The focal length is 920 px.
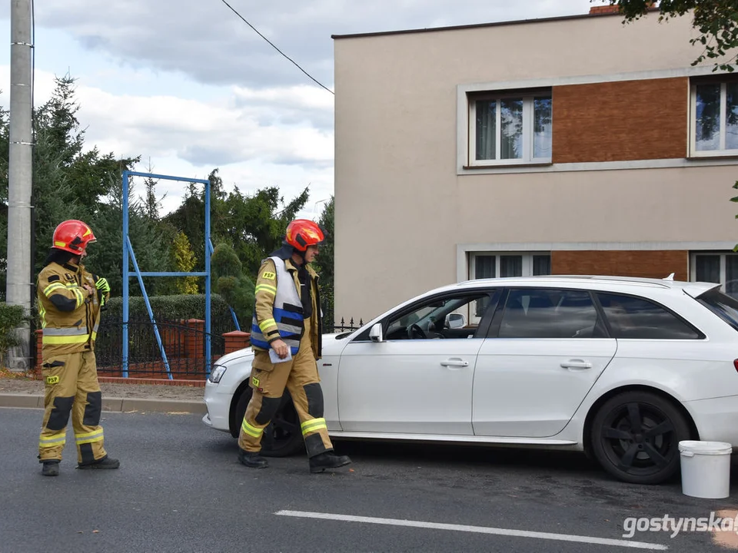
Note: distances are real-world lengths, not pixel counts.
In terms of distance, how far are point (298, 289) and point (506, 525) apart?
2487 millimetres

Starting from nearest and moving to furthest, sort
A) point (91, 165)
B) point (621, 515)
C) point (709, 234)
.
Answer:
point (621, 515) < point (709, 234) < point (91, 165)

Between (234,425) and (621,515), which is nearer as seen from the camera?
(621,515)

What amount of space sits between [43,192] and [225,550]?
17.6 meters

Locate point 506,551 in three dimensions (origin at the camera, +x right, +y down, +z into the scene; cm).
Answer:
(78, 155, 518)

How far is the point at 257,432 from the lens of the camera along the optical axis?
7264 mm

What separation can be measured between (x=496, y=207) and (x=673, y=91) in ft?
10.3

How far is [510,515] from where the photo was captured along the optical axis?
5940 millimetres

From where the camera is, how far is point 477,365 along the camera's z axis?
7.07 metres

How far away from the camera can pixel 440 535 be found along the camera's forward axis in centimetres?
548

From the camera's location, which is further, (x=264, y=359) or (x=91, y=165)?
(x=91, y=165)

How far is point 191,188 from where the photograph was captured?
3243 centimetres

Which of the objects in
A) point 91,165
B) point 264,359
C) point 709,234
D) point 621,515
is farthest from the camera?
point 91,165

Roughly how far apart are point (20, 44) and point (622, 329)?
1043cm

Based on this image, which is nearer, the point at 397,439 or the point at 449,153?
the point at 397,439

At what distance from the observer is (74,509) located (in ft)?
20.0

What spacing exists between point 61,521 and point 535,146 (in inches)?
412

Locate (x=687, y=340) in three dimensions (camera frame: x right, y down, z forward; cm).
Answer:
(231, 46, 665)

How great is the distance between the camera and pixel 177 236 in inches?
1215

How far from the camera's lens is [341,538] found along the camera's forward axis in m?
5.44

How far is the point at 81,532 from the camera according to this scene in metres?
5.56

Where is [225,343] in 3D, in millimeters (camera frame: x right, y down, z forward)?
(-1969, 924, 12565)

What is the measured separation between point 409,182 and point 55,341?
8820 mm
